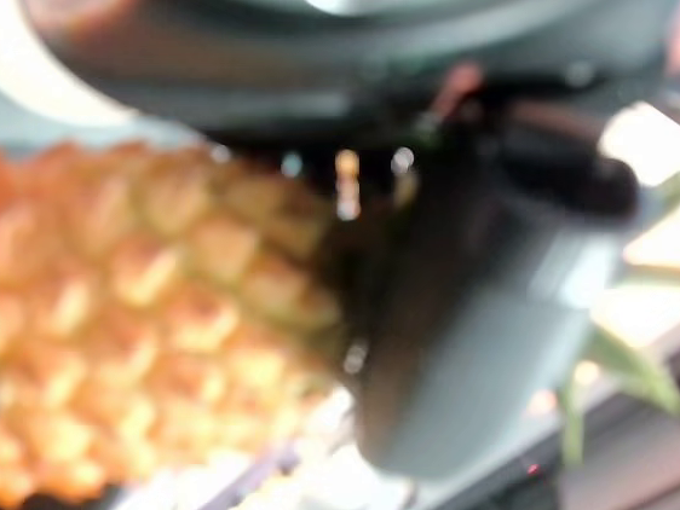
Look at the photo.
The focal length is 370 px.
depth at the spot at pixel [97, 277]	8.1 cm.
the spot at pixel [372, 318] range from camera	8.4 cm.
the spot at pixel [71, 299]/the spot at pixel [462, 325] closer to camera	The spot at pixel [462, 325].
